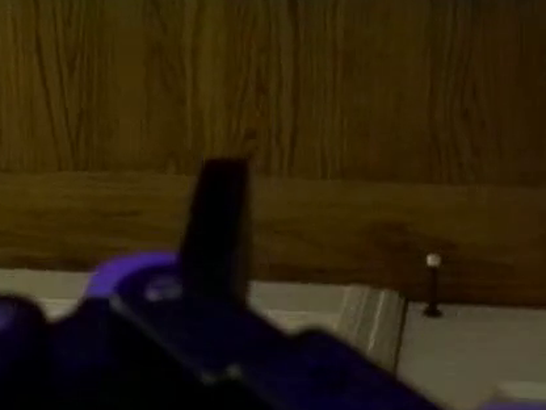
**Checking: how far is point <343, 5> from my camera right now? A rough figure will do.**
Its depth is about 117 cm.

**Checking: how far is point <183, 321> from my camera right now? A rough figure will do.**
Its depth is about 11 cm.

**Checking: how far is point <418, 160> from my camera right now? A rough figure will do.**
Its depth is about 121 cm.

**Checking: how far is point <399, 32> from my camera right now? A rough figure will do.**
Its depth is about 117 cm.

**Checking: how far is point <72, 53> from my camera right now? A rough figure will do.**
Its depth is about 126 cm.

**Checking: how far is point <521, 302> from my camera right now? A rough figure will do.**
Its depth is about 124 cm.

